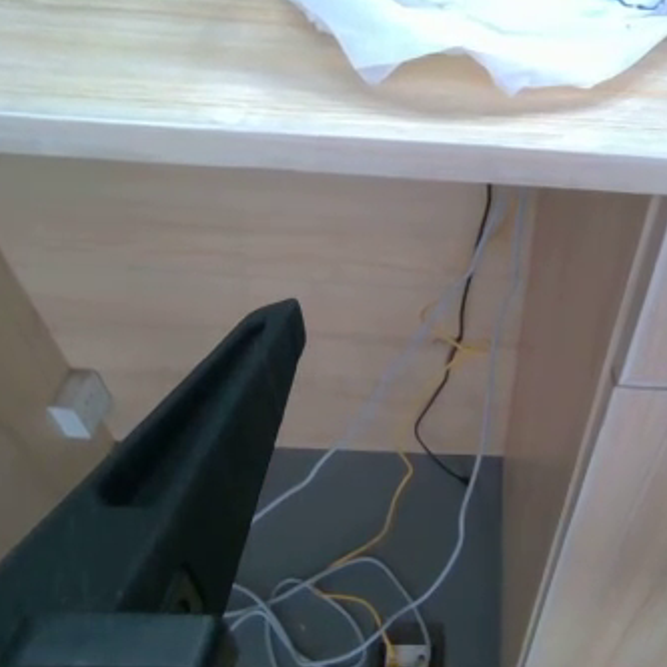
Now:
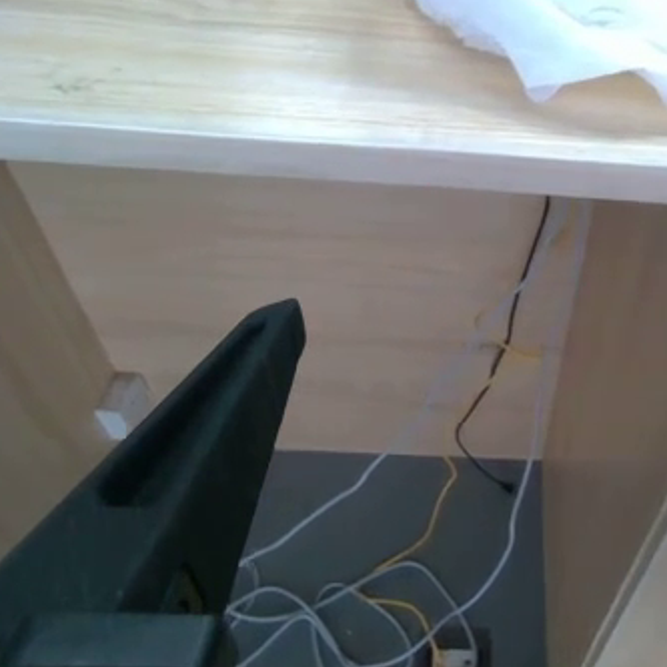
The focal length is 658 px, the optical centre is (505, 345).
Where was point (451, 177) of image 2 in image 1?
[276, 158]
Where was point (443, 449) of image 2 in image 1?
[399, 445]
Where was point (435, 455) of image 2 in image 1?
[390, 451]
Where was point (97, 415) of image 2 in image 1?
[50, 412]
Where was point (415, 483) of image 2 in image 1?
[370, 479]
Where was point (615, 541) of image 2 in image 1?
[539, 534]
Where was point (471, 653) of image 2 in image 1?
[425, 649]
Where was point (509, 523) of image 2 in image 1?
[466, 519]
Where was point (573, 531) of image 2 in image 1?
[517, 526]
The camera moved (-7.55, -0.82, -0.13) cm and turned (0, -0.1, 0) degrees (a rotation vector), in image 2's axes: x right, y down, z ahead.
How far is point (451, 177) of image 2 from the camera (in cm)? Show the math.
Same point in image 1: (276, 158)
Lens distortion: small
With the camera's turn undone = (276, 158) rotated by (0, 0.1, 0) degrees = (277, 158)
Shift in x = 277 − 451 = -174 px
Pixels from centre = 277 − 505 = -228 px
Depth = (focal length × move right − pixels from centre × move ahead) / shift = (658 × (-7.55) − (-228) × (-0.13)) / (-174) = (-4967.9 − 29.64) / (-174) = -4997.54 / (-174) = 28.7 cm
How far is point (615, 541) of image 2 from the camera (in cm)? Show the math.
Same point in image 1: (539, 534)
Lens distortion: small
With the camera's turn undone = (539, 534) rotated by (0, 0.1, 0) degrees = (540, 534)
Shift in x = 540 − 615 = -75 px
Pixels from centre = 540 − 505 = 35 px
Depth = (focal length × move right − pixels from centre × move ahead) / shift = (658 × (-7.55) − 35 × (-0.13)) / (-75) = (-4967.9 − (-4.55)) / (-75) = -4963.35 / (-75) = 66.2 cm
